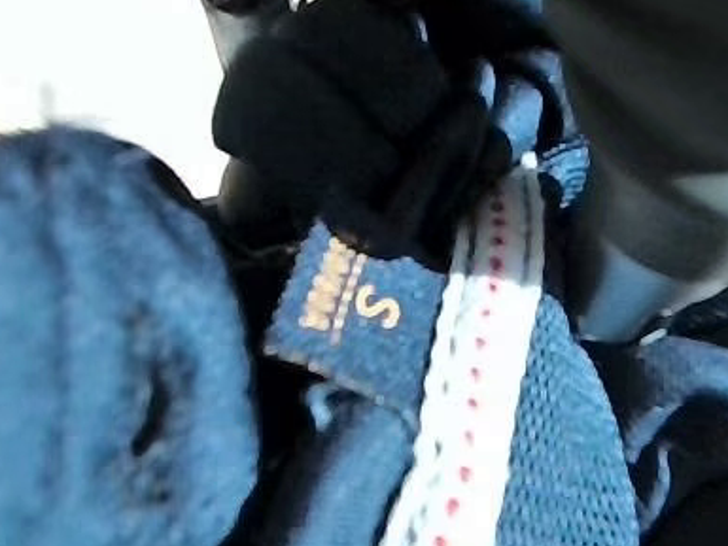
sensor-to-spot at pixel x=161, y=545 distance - 6.6 cm
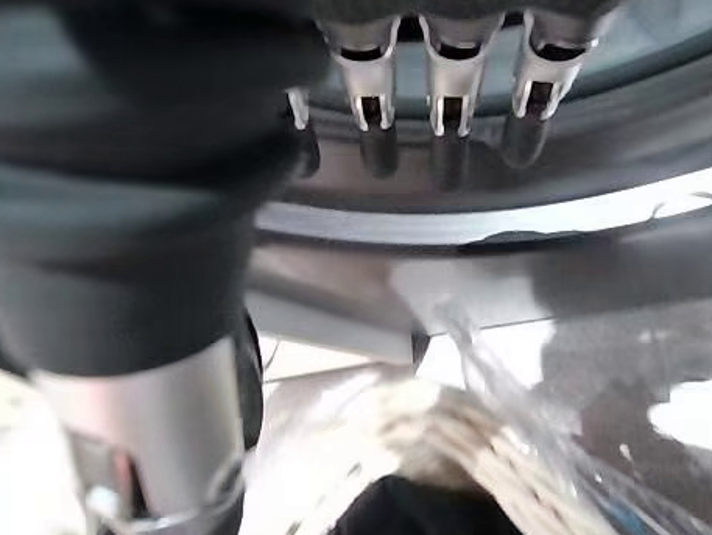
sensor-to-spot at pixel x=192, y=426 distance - 7.5 cm
